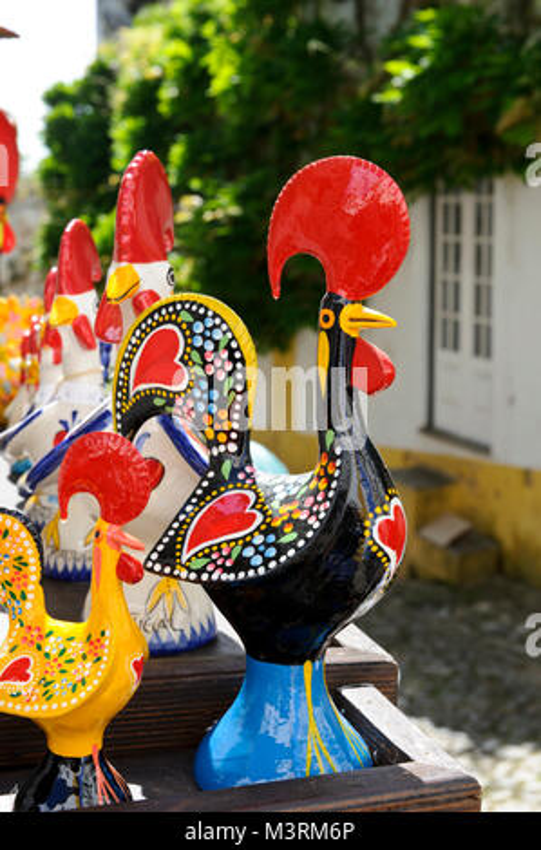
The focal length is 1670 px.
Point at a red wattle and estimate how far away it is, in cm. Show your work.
Pixel: (371, 368)
Opposite edges: (360, 337), (379, 391)
Apparent size = sqrt((379 - 360)**2 + (391 - 337)**2) = 57 px
True size ~ 2.3 cm
Depth = focal length * true size / apparent size = 1670 * 2.3 / 57 = 67.4 cm
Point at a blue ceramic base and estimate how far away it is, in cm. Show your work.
Pixel: (279, 731)
Opposite edges: (196, 755), (341, 715)
Apparent size = sqrt((341 - 196)**2 + (755 - 715)**2) = 150 px
True size ~ 6.1 cm
Depth = focal length * true size / apparent size = 1670 * 6.1 / 150 = 67.9 cm
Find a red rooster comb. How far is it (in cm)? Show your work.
Pixel: (341, 225)
Opposite edges: (275, 207), (408, 245)
Apparent size = sqrt((408 - 275)**2 + (245 - 207)**2) = 138 px
True size ~ 5.4 cm
Depth = focal length * true size / apparent size = 1670 * 5.4 / 138 = 65.3 cm
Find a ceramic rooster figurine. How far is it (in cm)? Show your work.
Pixel: (261, 516)
Opposite edges: (266, 776), (304, 169)
Apparent size = sqrt((304 - 266)**2 + (776 - 169)**2) = 608 px
True size ~ 24.2 cm
Depth = focal length * true size / apparent size = 1670 * 24.2 / 608 = 66.5 cm
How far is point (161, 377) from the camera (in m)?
0.68
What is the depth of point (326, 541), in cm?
65.1
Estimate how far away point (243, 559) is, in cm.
65.5
